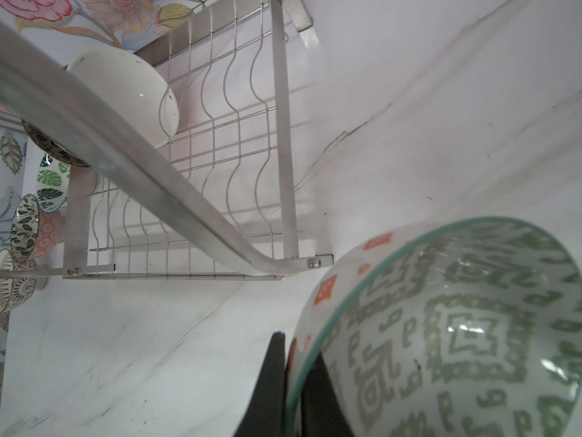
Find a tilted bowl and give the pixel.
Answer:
[460, 333]

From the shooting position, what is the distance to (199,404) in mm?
315

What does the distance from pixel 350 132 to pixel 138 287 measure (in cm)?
37.8

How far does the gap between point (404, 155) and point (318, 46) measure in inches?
6.22

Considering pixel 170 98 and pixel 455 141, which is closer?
pixel 455 141

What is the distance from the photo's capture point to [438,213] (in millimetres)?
215

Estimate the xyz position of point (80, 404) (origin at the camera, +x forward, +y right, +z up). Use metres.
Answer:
(0.428, -0.359, -0.295)

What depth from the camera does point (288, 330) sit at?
27.0cm

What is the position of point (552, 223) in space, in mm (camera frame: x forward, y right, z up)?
(183, 197, -4)

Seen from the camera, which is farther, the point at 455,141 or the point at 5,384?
the point at 5,384

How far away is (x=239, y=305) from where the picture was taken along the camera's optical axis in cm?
30.1

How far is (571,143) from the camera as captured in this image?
180 mm

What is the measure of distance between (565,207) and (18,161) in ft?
3.474

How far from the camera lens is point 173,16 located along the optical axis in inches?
15.76

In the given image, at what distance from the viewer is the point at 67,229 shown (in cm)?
36.4

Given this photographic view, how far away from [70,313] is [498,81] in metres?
0.707

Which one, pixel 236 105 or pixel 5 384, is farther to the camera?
pixel 5 384

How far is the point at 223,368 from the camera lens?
304 millimetres
